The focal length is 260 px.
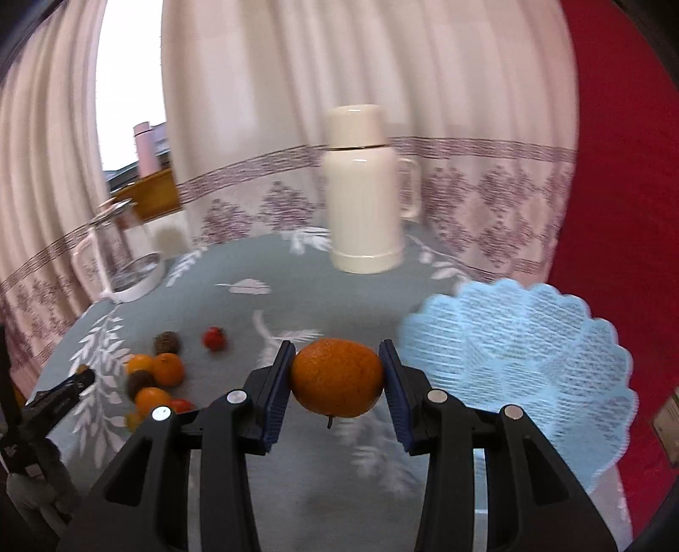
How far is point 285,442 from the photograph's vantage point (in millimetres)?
182

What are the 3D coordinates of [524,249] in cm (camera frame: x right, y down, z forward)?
(63.5, -10.5, 71.8)

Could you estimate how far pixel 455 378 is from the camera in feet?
0.689

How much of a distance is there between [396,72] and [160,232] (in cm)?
74.5

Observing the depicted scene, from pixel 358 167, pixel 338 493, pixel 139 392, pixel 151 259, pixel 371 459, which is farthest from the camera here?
pixel 151 259

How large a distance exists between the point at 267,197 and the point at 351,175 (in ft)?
1.038

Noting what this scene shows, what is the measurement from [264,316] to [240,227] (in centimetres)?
36.5

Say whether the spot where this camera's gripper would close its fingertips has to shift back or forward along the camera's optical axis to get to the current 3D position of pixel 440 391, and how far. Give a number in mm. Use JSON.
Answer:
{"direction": "back", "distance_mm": 54}

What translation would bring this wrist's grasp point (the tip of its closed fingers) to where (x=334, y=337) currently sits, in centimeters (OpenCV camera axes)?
(-0.4, 2.6, 15.5)

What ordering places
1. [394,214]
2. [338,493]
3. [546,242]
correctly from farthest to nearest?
[546,242]
[394,214]
[338,493]

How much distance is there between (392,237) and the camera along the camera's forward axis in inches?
14.93

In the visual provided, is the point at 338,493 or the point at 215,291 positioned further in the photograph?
the point at 215,291

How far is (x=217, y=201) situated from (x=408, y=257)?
0.456 meters

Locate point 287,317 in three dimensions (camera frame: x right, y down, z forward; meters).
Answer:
(-0.061, 0.046, 0.321)

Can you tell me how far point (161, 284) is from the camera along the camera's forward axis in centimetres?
44.9

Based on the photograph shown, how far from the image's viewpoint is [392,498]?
0.433 feet

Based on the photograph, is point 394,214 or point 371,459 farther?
point 394,214

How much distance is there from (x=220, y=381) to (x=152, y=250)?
1.275ft

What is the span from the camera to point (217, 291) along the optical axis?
0.391 meters

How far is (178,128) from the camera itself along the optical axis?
1.393 ft

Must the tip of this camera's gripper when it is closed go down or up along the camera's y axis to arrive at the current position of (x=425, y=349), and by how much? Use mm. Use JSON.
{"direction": "down", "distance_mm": 24}

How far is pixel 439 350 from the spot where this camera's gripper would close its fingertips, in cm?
13.2

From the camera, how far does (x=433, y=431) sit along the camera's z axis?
0.063 metres

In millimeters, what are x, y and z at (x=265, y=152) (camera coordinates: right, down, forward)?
(-161, -288, 524)

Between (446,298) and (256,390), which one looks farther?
(446,298)

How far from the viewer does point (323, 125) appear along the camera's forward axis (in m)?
0.522

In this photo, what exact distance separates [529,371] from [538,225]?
2.407ft
